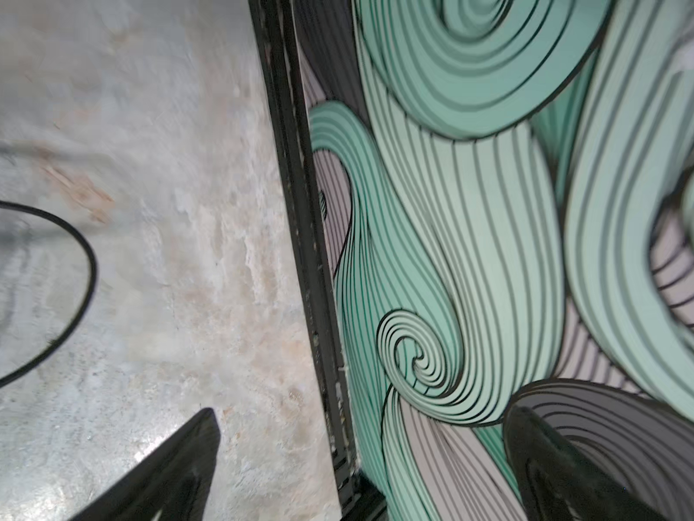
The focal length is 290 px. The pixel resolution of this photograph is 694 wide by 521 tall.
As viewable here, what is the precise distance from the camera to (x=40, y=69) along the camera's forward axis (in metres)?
0.195

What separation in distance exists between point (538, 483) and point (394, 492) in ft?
1.397

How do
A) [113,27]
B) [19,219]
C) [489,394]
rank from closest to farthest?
[19,219], [113,27], [489,394]

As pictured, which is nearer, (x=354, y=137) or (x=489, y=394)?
(x=489, y=394)

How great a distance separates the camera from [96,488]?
22.6 centimetres

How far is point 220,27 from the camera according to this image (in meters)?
0.255

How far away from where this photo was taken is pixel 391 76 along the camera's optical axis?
259mm

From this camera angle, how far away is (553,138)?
0.178 metres

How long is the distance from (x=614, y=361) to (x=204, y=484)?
233mm

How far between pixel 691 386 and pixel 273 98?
14.61 inches

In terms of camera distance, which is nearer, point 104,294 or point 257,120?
point 104,294

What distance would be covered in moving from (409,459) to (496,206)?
1.019 ft

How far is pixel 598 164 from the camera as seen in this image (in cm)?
16.4

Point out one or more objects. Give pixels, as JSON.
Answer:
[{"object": "black cable", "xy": [93, 266]}]

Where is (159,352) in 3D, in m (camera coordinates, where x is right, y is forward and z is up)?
(-0.149, 0.244, -0.069)

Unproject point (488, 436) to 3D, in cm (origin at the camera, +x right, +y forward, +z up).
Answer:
(4.3, 8.7, -5.0)

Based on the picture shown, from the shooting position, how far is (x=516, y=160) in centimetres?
19.7

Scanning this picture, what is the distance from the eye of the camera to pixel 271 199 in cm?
29.3
